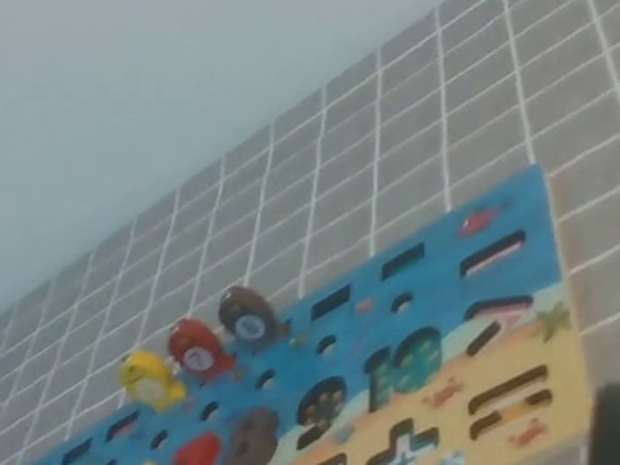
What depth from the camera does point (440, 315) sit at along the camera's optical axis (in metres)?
0.510

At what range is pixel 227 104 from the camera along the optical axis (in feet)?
2.762

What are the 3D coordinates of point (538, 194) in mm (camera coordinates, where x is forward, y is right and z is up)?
(529, 104, 17)

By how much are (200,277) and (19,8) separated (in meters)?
0.240

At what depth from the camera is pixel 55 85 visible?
0.834 m

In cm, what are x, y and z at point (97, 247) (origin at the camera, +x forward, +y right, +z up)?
(92.4, -17.5, -1.2)

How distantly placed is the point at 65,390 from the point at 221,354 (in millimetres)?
197

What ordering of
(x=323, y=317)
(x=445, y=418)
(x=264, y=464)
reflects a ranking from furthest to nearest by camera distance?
(x=323, y=317), (x=264, y=464), (x=445, y=418)

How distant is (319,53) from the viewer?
2.682ft

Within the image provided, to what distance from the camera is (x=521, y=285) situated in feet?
1.602

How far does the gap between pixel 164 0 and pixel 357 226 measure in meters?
0.259

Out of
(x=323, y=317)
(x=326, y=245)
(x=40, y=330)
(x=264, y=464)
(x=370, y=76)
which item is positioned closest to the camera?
(x=264, y=464)

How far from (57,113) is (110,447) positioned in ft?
1.012

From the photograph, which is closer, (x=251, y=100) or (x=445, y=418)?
(x=445, y=418)

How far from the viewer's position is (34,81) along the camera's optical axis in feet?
2.730

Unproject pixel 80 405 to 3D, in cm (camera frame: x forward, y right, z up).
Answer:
(71.8, -14.7, -11.1)

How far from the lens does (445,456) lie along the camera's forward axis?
0.440 m

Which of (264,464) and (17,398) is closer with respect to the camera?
(264,464)

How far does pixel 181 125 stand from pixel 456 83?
25.0cm

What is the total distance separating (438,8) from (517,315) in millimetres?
368

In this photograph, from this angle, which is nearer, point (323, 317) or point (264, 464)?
point (264, 464)

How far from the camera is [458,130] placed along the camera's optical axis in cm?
63.8

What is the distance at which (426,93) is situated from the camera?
2.301 feet
